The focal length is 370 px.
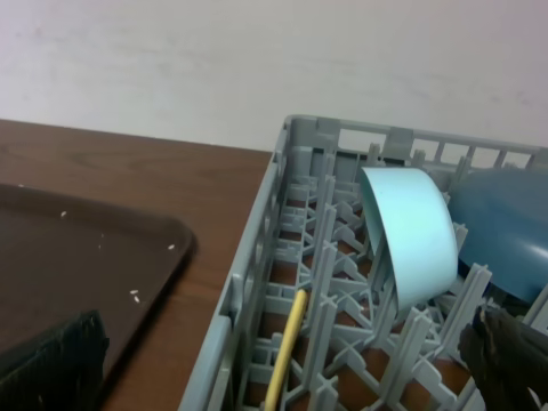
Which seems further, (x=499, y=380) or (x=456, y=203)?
(x=456, y=203)

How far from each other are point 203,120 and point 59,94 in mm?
240

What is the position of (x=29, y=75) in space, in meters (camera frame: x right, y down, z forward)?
(-0.394, -0.209, 0.596)

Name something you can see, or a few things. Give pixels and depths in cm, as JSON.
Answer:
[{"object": "spoon", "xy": [285, 341], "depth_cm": 25.7}]

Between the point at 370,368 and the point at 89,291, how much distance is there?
0.241m

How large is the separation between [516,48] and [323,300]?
0.513 metres

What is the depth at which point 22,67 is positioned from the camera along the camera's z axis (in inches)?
23.25

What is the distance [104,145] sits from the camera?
586mm

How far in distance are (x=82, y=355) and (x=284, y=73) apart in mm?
526

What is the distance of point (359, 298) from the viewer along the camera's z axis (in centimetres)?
32.3

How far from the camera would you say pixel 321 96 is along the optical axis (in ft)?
1.855

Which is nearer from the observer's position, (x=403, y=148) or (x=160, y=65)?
(x=403, y=148)

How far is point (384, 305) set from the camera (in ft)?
0.910

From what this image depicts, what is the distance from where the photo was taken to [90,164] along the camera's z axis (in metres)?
0.526

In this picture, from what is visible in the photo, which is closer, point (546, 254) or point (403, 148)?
point (546, 254)

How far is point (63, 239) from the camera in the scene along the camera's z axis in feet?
1.243

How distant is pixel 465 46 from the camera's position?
0.514 m

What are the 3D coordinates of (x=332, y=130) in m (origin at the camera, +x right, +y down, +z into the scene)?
(0.077, -0.097, 0.479)
